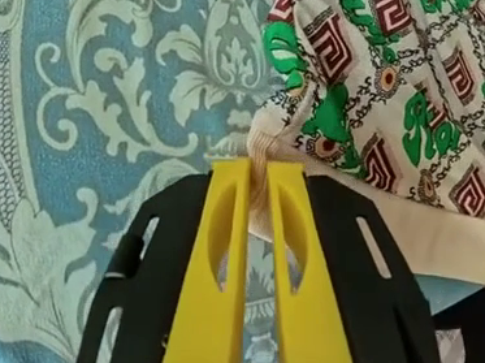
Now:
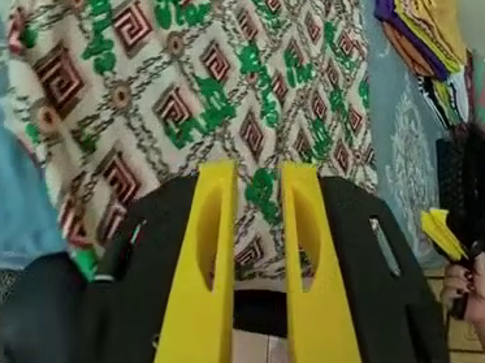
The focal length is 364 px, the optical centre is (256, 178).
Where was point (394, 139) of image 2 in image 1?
out of view
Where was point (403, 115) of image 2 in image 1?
out of view
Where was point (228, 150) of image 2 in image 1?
hidden
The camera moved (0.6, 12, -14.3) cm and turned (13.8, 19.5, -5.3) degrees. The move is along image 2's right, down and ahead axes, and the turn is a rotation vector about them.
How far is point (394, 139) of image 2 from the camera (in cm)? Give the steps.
Match in image 1: out of view, so can't triangulate
Depth by eye ≈ 78.8 cm
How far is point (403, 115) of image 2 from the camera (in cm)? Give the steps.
Match in image 1: out of view, so can't triangulate
Depth by eye ≈ 86.9 cm
